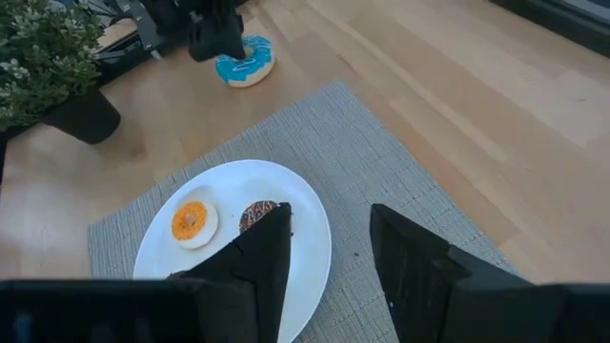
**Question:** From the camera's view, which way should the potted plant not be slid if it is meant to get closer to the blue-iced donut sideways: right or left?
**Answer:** left

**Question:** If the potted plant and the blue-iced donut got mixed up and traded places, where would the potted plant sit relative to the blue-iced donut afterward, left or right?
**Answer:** right

